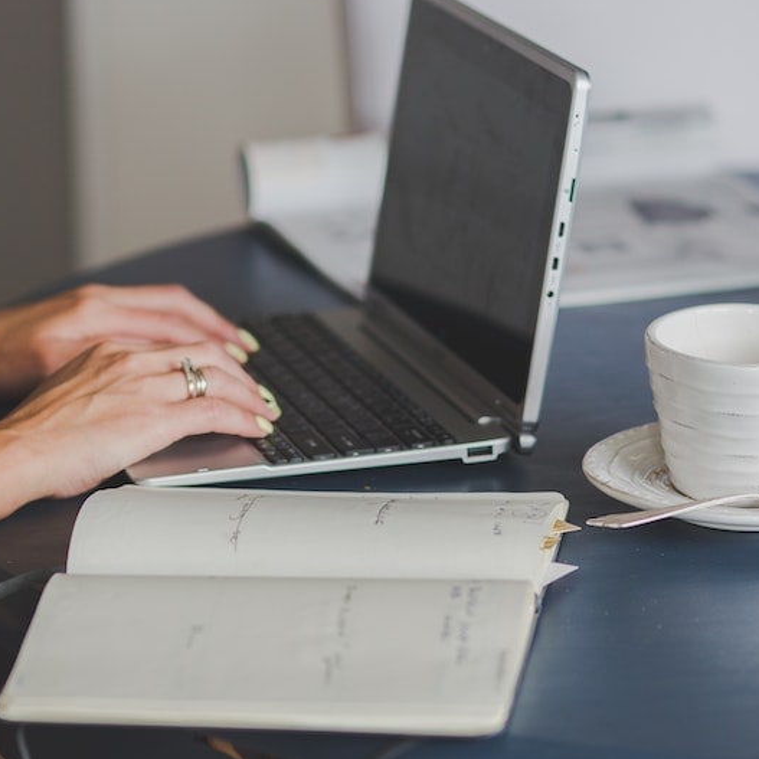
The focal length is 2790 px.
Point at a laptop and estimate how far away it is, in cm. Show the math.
Pixel: (431, 272)
Edges: (327, 471), (543, 52)
Apparent size = sqrt((543 - 327)^2 + (471 - 52)^2) = 471 px
Physical size: about 22.8 cm
Depth = focal length * physical size / apparent size = 2790 * 22.8 / 471 = 135.1 cm
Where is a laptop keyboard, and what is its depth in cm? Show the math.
Pixel: (331, 396)
Edges: (245, 324), (450, 442)
Apparent size = sqrt((450 - 245)^2 + (442 - 324)^2) = 237 px
Physical size: about 11.3 cm
Depth = focal length * physical size / apparent size = 2790 * 11.3 / 237 = 133.0 cm
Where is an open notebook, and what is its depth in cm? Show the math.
Pixel: (290, 611)
Edges: (26, 637), (571, 568)
Apparent size = sqrt((571 - 26)^2 + (637 - 568)^2) = 549 px
Physical size: about 21.5 cm
Depth = focal length * physical size / apparent size = 2790 * 21.5 / 549 = 109.3 cm
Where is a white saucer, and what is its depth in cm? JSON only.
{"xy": [653, 486], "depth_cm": 121.7}
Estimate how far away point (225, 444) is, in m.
1.284
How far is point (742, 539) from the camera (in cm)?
118.5
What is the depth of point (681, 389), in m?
1.182
